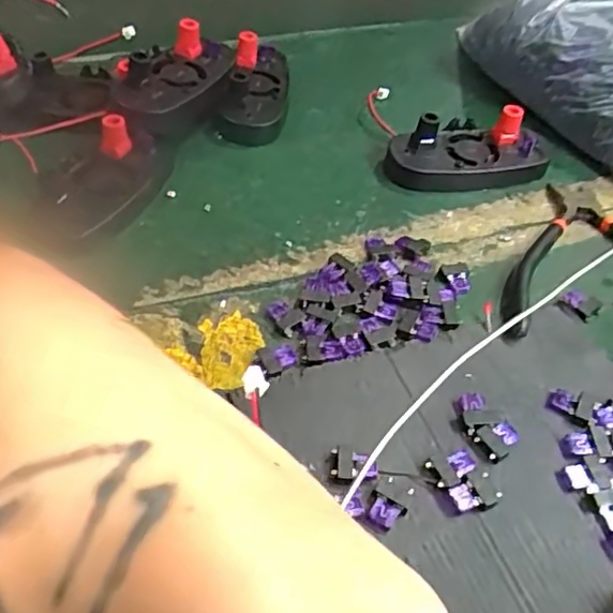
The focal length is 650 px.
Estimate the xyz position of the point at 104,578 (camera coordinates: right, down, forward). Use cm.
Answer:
(-2.7, 3.6, 8.6)

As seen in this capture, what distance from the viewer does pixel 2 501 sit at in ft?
0.31

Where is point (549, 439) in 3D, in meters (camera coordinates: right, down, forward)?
(0.115, 0.063, 0.305)

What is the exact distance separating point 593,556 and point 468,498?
0.05 meters

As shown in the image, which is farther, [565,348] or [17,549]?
[565,348]

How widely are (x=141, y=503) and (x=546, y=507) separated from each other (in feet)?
0.78

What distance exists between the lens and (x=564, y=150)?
47.2 cm

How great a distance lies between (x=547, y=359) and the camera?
0.33 m

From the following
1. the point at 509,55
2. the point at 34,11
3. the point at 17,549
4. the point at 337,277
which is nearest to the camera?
the point at 17,549

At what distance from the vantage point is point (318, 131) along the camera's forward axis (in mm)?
482

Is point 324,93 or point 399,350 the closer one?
point 399,350

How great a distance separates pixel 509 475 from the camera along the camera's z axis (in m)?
0.29

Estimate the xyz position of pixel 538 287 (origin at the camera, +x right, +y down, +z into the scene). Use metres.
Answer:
(0.132, -0.011, 0.366)

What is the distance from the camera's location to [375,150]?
1.498 ft

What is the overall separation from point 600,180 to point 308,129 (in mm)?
212

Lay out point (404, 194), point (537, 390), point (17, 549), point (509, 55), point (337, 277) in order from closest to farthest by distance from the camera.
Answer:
point (17, 549) < point (537, 390) < point (337, 277) < point (404, 194) < point (509, 55)

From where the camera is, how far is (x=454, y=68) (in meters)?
0.55

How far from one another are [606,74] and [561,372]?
0.766 ft

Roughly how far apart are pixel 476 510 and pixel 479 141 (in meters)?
0.27

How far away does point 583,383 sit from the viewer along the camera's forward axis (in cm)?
32.3

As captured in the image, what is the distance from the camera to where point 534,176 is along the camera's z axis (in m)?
0.44

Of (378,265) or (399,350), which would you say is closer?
(399,350)

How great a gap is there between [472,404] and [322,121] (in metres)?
0.28
